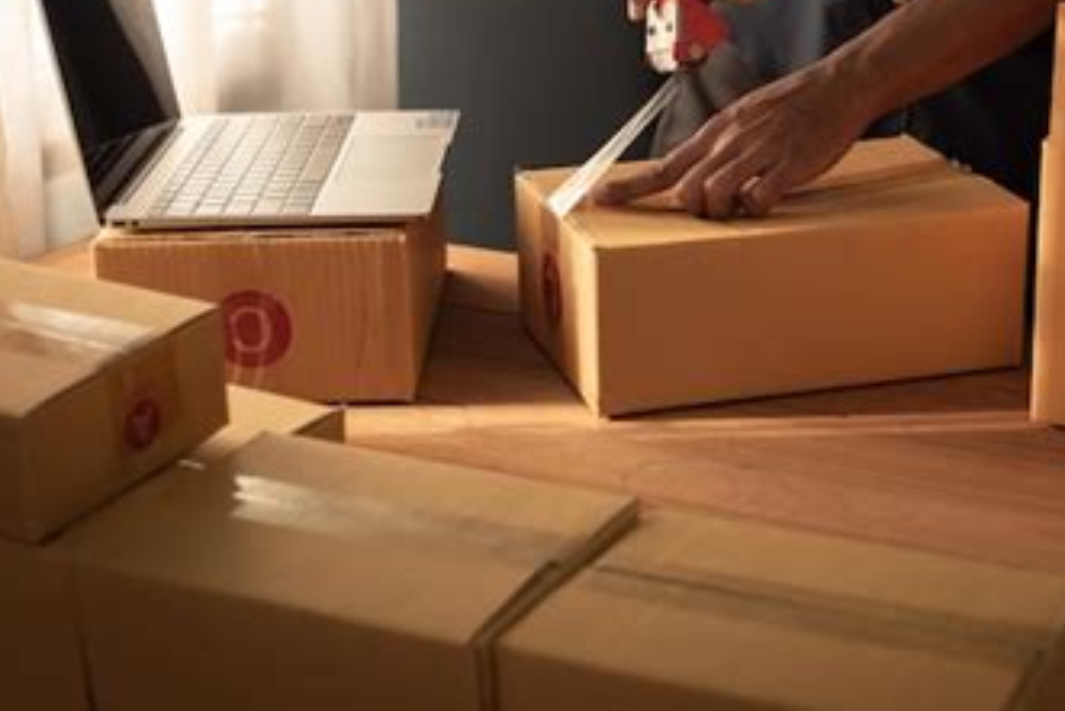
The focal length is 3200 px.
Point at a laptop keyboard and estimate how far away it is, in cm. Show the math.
Position in the image: (255, 165)
Edge pixels: (156, 201), (349, 130)
Size in pixels = √((349 − 156)² + (201 − 130)²) = 206 px
True size ≈ 14.3 cm
Depth = focal length × true size ÷ size in pixels = 3200 × 14.3 ÷ 206 = 222.1 cm
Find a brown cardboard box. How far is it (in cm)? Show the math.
Position in the image: (780, 287)
Edge pixels: (522, 307), (1024, 262)
Size in pixels = √((1024 − 522)² + (307 − 262)²) = 504 px
True size ≈ 33.0 cm
Depth = focal length × true size ÷ size in pixels = 3200 × 33.0 ÷ 504 = 209.5 cm
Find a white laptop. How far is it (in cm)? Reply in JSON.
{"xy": [201, 146], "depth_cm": 229.6}
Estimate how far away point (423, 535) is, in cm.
164.6
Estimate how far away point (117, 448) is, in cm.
170.6
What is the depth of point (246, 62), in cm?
293.7
